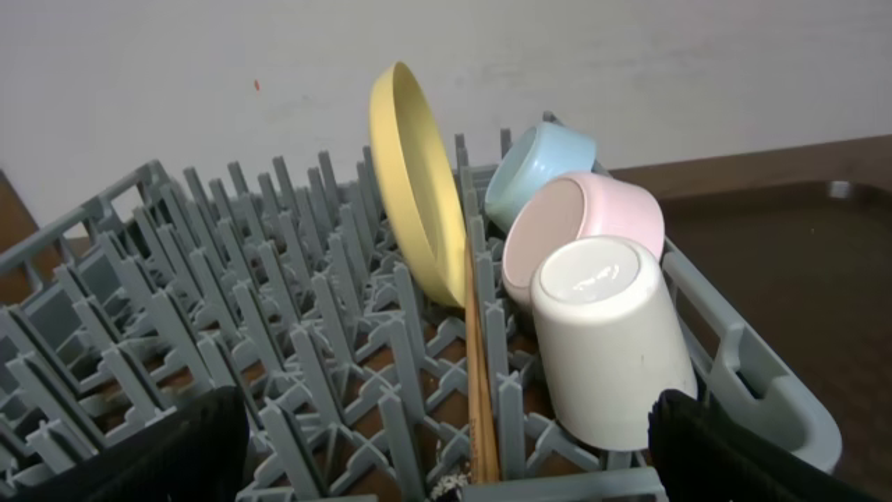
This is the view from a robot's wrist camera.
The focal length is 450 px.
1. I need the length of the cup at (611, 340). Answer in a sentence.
Taking its longest dimension, the cup at (611, 340) measures about 103 mm.
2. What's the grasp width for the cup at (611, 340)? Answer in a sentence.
The estimated width of the cup at (611, 340) is 62 mm.
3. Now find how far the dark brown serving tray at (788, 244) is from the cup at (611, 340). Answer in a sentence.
The estimated distance from the dark brown serving tray at (788, 244) to the cup at (611, 340) is 340 mm.
